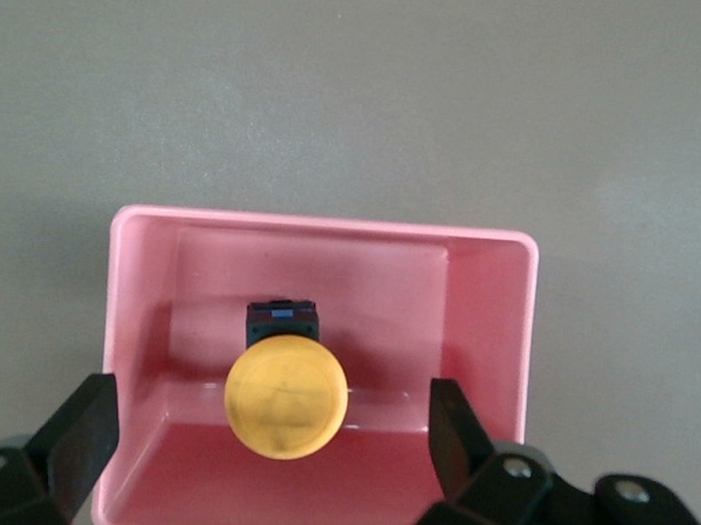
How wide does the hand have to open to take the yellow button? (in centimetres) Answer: Close to 3.8 cm.
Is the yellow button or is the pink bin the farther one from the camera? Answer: That would be the pink bin.
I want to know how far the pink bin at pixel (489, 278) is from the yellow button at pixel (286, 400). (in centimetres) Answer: That's roughly 9.6 cm.
